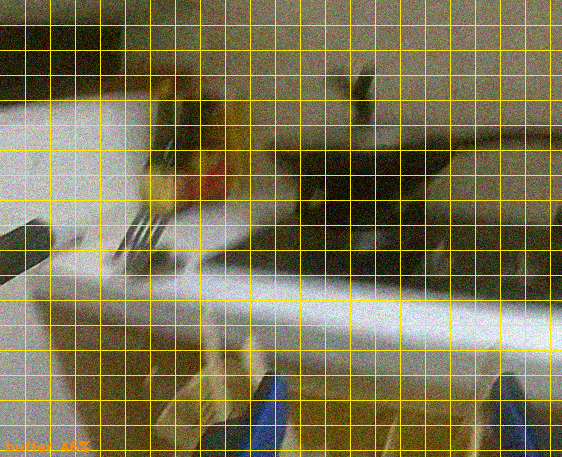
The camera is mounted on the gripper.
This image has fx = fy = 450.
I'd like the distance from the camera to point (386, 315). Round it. Approximately 43cm
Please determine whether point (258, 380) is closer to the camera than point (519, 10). Yes
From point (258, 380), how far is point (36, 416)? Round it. Approximately 67cm
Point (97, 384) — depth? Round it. Approximately 70cm
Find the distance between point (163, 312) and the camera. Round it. Approximately 54cm
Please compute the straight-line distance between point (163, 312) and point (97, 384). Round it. Approximately 29cm
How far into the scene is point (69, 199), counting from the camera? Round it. Approximately 79cm
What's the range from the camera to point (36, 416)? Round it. Approximately 71cm
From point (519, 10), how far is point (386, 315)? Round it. Approximately 73cm
